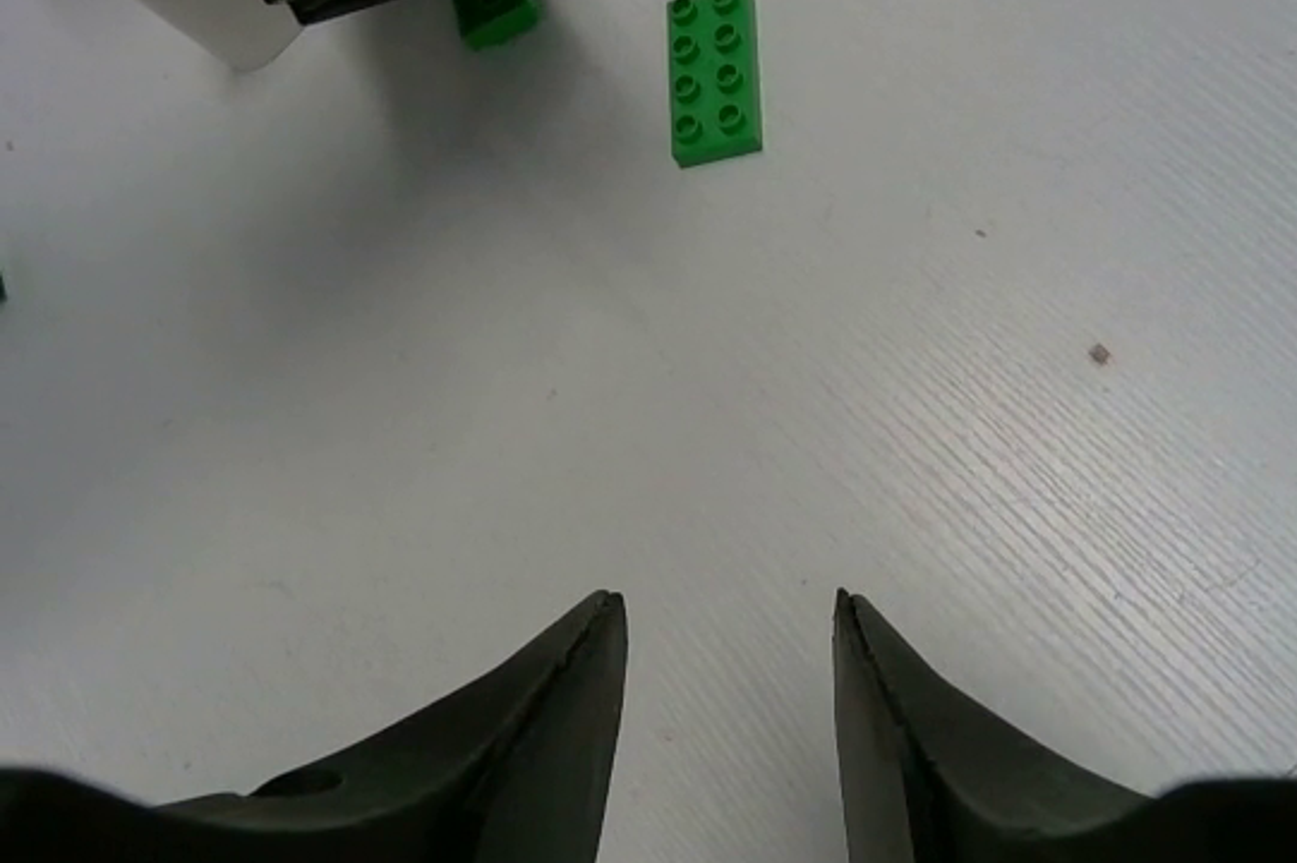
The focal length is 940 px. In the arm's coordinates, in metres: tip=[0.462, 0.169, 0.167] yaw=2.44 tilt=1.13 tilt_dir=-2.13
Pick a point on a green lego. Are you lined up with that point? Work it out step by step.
Green lego: at (710, 27)
Where the gripper would land if lowered straight down: (886, 667)
Offset right in the image ≈ -0.058 m
Offset up in the image ≈ 0.228 m
Image right, in the arm's axes = (cos(yaw), sin(yaw)) = (cos(2.44), sin(2.44)) = (-0.764, 0.645)
Image up, in the arm's axes = (-sin(yaw), cos(yaw)) = (-0.645, -0.764)
Move = offset right × image right + offset up × image up = -0.058 × (-0.764, 0.645) + 0.228 × (-0.645, -0.764) = (-0.103, -0.212) m
Goal = tip + move = (0.462, 0.169) + (-0.103, -0.212) = (0.359, -0.043) m
Length of the move = √((-0.103)² + (-0.212)²) = 0.236 m
Lined up (within 0.02 m)? 0.236 ≥ 0.02, so no
